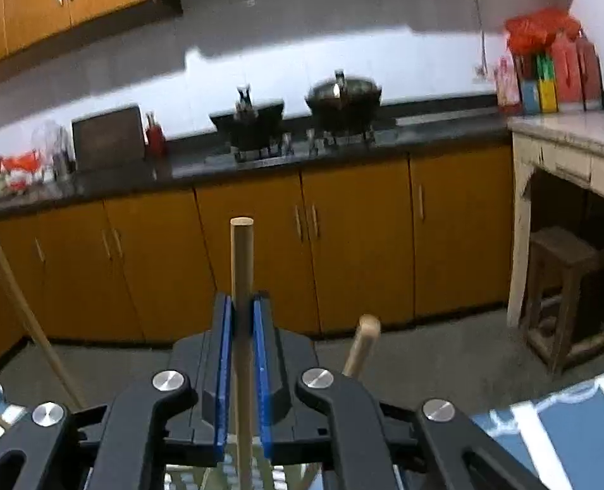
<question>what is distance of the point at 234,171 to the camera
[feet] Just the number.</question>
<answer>4.2</answer>
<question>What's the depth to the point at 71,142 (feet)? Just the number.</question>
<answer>5.9</answer>
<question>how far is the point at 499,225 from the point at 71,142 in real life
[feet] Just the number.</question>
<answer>6.9</answer>
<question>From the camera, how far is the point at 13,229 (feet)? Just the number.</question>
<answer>4.6</answer>
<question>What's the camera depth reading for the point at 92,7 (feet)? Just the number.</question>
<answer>4.0</answer>
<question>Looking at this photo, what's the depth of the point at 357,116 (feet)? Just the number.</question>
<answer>4.7</answer>
